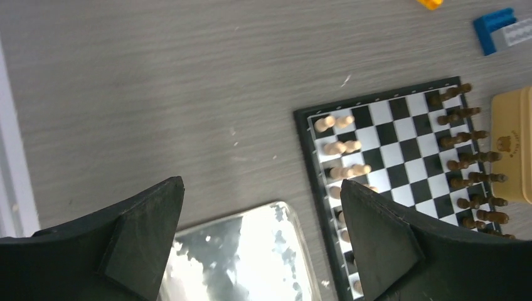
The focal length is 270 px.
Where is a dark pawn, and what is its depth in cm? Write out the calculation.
Pixel: (472, 222)
Endpoints: (461, 222), (485, 224)
Size in pixels = sqrt((485 - 461)^2 + (224 - 222)^2) = 24 px
True size ≈ 3.7 cm
Depth = focal length * true size / size in pixels = 270 * 3.7 / 24 = 41.6 cm
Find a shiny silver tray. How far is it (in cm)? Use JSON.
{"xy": [239, 260], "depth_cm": 35.0}
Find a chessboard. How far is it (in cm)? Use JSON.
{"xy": [386, 126], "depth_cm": 39.4}
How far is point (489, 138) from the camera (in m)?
0.450
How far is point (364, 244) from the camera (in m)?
0.116
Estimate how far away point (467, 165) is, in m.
0.400
